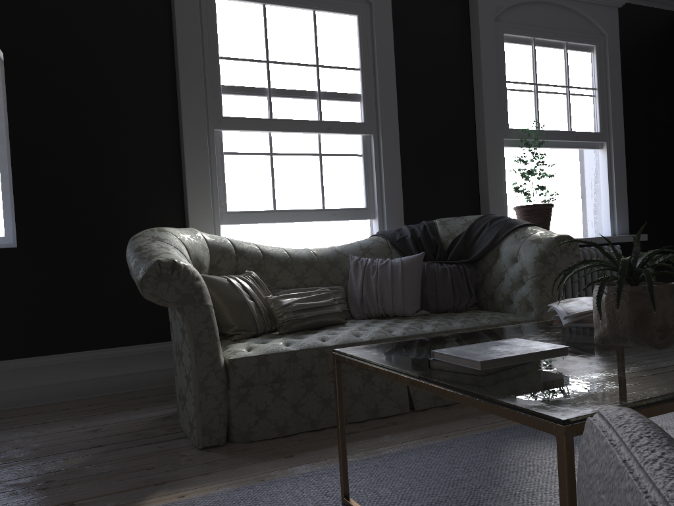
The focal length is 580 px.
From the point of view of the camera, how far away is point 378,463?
8.17ft

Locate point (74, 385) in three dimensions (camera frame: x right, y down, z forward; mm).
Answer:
(-1832, 843, 4066)

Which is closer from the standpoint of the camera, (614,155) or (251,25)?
(251,25)

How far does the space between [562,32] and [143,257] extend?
497 cm

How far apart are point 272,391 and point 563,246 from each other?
209 cm

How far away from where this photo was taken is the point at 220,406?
9.37 ft

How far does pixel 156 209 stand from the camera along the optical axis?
4.34 metres

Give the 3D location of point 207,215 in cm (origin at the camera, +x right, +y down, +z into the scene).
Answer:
(-97, -36, 436)

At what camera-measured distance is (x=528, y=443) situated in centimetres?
263

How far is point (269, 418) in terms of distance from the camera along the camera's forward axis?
2942 mm

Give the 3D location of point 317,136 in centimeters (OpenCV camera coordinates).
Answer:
(-16, -106, 485)

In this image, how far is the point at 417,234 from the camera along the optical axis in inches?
176

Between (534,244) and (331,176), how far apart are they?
182cm

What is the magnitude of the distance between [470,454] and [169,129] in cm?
319

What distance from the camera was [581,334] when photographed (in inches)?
83.1

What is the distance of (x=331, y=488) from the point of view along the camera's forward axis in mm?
2254

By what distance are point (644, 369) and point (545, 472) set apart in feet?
3.15

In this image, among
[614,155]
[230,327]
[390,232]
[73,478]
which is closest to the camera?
[73,478]

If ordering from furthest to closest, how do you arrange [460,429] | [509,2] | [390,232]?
[509,2]
[390,232]
[460,429]

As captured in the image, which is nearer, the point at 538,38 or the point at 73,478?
the point at 73,478

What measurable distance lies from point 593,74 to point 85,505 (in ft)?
19.8

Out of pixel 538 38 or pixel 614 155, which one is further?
pixel 614 155

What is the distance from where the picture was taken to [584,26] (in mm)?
6031
